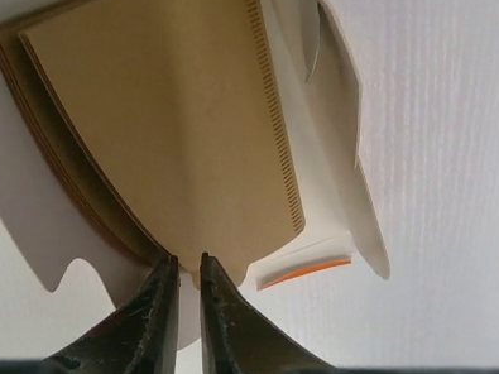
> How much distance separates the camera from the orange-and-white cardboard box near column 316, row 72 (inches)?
Close to 7.8 in.
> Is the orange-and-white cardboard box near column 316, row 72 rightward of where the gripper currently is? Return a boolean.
True
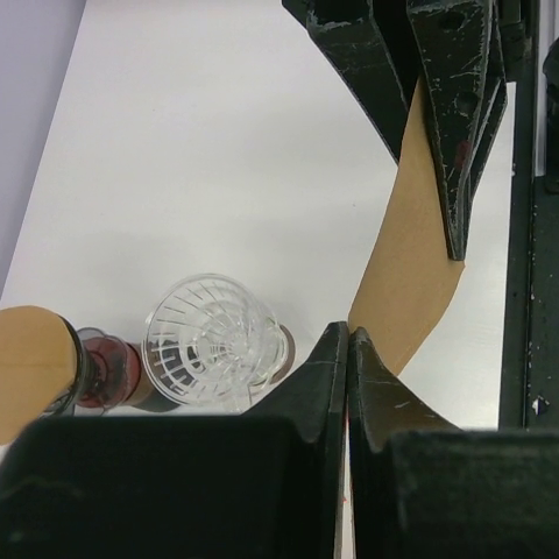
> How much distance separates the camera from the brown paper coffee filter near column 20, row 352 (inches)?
Close to 14.5 in.
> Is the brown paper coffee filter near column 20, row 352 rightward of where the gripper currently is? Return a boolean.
False
